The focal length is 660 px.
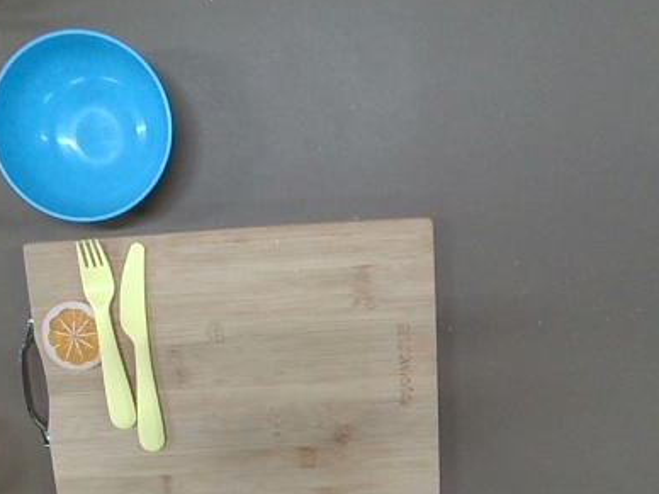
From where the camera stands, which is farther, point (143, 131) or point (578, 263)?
point (578, 263)

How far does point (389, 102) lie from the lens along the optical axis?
1.739 feet

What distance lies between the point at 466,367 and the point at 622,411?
13.8 cm

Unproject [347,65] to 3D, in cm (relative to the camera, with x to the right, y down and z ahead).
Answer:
(1.3, -13.9, 52.7)

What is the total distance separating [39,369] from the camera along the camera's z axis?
0.54 metres

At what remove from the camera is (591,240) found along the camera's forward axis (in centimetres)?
54.4

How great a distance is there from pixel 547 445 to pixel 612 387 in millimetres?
72

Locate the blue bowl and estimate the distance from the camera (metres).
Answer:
(82, 124), 0.509 metres

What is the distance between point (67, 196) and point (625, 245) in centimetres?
44.1

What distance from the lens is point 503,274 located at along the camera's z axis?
0.54 metres

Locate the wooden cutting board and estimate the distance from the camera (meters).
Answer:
(298, 367), 0.529 meters

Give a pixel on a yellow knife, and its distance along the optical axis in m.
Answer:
(143, 347), 0.521 m

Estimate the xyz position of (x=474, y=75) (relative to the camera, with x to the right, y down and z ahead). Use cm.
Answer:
(11.1, -13.1, 53.1)

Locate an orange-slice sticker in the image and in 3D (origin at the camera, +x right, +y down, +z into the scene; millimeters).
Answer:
(72, 336), at (-210, 73, 518)

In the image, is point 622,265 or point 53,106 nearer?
point 53,106

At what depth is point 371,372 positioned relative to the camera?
53.2cm

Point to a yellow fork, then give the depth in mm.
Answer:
[107, 333], 516 mm

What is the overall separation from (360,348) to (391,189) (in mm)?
130

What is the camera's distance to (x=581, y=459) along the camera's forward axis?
55.8 centimetres

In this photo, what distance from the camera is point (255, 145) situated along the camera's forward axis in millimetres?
529

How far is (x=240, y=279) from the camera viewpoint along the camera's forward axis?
52.3cm
